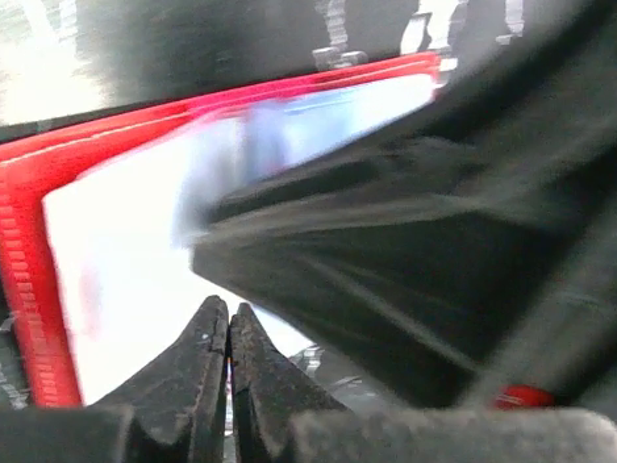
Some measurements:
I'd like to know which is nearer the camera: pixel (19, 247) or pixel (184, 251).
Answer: pixel (19, 247)
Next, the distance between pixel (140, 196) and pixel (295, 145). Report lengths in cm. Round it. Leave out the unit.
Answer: 5
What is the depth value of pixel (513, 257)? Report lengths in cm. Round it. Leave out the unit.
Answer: 11
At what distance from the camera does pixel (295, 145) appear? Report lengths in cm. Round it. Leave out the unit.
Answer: 18
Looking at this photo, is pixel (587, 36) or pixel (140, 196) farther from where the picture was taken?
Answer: pixel (140, 196)
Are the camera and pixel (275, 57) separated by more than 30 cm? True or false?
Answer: False.
